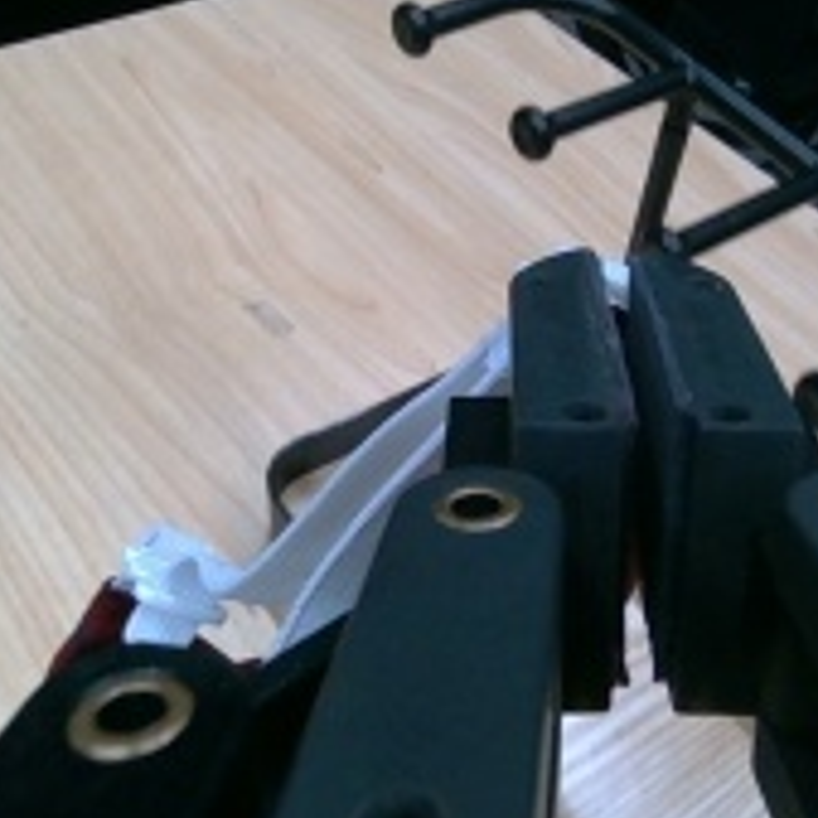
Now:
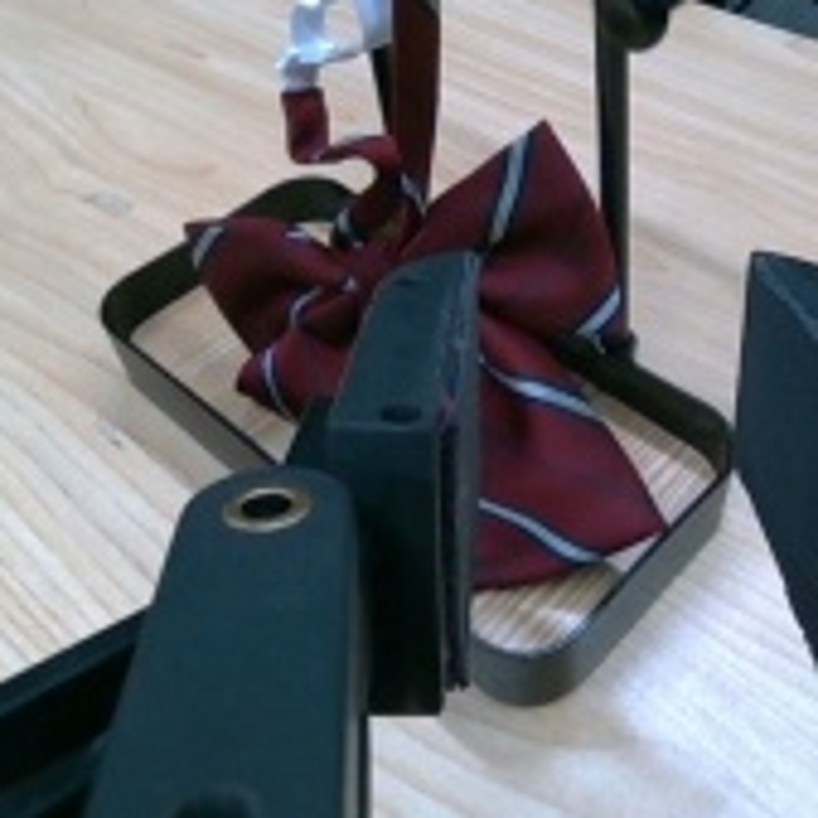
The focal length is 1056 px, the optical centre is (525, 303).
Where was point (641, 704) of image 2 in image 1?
out of view
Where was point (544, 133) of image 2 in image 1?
hidden
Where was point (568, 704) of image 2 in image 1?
out of view
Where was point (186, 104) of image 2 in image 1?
[356, 220]
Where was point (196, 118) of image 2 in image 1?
[364, 240]
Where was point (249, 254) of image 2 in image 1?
hidden
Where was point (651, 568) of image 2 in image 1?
out of view
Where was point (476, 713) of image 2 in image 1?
out of view
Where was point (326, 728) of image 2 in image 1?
on the gripper
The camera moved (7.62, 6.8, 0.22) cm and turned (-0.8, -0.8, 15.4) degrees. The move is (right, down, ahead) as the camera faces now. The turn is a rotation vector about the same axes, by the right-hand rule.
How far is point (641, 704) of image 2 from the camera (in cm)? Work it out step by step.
Same point in image 1: out of view, so can't triangulate
Depth: about 27.3 cm
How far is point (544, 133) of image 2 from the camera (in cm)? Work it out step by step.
Same point in image 1: hidden, so can't triangulate
Depth: about 25.8 cm
